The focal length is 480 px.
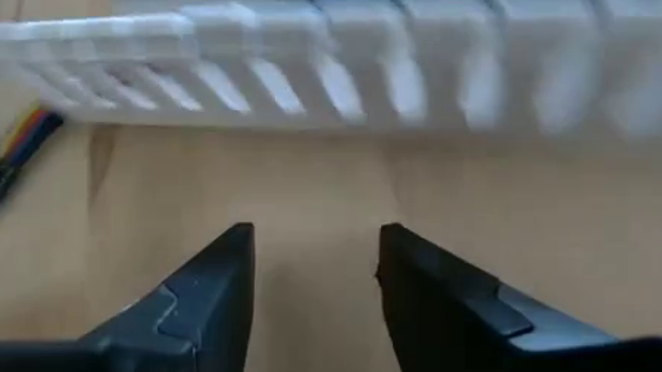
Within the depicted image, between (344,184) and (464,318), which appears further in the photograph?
(344,184)

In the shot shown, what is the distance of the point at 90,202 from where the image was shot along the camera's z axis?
13.9cm

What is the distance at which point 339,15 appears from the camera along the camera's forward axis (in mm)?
83

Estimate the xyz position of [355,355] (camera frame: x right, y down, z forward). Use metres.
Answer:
(0.005, 0.038, 0.111)

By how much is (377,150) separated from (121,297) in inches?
3.16

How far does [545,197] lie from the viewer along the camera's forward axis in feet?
0.373

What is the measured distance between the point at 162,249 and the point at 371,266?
0.058 metres

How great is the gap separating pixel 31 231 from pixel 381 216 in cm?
10.9

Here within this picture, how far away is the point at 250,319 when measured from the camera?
95 mm

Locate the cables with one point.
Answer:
(11,156)

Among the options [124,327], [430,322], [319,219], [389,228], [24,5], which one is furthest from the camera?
[24,5]

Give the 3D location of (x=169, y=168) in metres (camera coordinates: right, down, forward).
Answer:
(-0.048, -0.005, 0.137)

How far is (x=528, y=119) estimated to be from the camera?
4.35 inches

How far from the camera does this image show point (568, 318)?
0.225ft

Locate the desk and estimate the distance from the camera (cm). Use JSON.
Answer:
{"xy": [290, 193], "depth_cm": 12.7}

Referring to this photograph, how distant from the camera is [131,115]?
0.445 feet

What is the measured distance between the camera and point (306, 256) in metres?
0.121

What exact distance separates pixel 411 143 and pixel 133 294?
0.279 ft

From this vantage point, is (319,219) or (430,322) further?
(319,219)
